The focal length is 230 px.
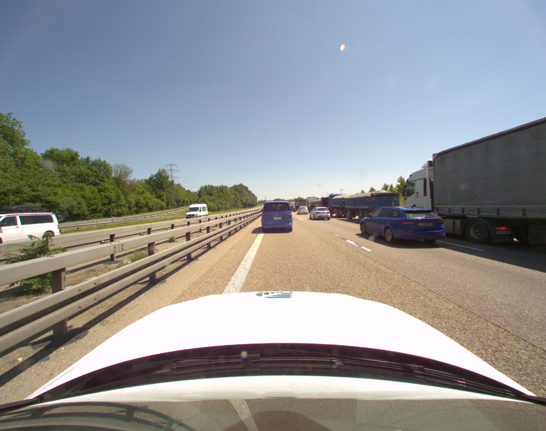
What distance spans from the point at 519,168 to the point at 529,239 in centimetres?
254

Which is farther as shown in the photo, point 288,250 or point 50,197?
point 50,197

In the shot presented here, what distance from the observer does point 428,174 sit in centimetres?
1143

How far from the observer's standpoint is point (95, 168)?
52.5 metres

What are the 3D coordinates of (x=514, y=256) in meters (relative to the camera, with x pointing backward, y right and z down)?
(-6.58, 6.89, 1.15)

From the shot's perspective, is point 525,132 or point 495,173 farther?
point 495,173

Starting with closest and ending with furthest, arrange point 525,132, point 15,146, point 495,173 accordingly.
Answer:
point 525,132
point 495,173
point 15,146

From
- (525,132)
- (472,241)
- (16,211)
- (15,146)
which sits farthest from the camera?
(15,146)

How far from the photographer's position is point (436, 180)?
10.8 m

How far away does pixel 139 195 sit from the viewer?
2774 inches

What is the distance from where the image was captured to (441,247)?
8124mm

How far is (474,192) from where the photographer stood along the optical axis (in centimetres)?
875

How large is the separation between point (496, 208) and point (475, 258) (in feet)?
10.4

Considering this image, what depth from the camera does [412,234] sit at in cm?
796

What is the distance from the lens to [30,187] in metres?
34.0

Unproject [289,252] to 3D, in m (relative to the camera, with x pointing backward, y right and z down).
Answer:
(-7.63, 0.53, 1.21)

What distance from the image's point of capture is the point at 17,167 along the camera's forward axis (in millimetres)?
33806

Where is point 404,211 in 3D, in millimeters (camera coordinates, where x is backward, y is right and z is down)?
(-8506, 4901, -176)

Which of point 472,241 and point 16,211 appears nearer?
point 472,241

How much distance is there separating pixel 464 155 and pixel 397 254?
5.74 meters

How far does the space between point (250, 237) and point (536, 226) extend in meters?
10.3

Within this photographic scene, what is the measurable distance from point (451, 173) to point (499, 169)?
6.89 feet

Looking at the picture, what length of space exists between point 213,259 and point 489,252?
8.47 m
